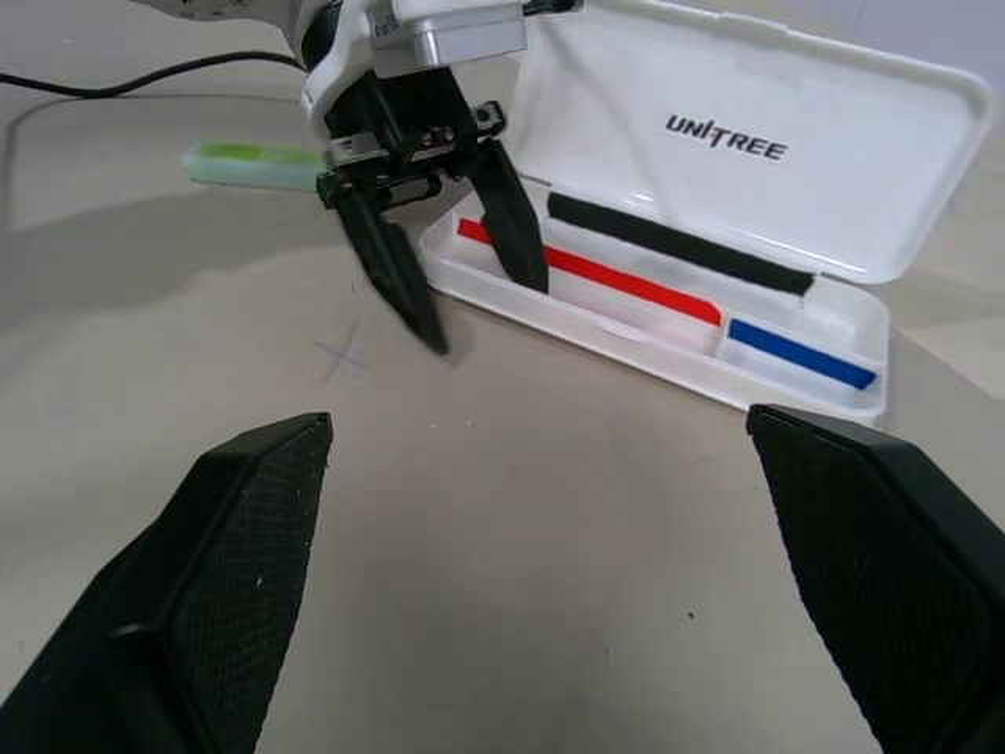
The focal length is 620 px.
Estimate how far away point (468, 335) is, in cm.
26.7
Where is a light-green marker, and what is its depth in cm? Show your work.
Position in the image: (252, 162)
Opposite edges: (252, 186), (255, 145)
Size in the image = √((255 - 252)² + (186 - 145)²) = 41 px
Actual size ≈ 2.3 cm
Distance from the camera = focal length × actual size / size in the image = 620 × 2.3 / 41 = 34.8 cm
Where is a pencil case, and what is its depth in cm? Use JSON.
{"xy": [738, 173], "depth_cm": 28.6}
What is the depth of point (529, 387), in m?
0.248
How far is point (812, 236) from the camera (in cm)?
28.6
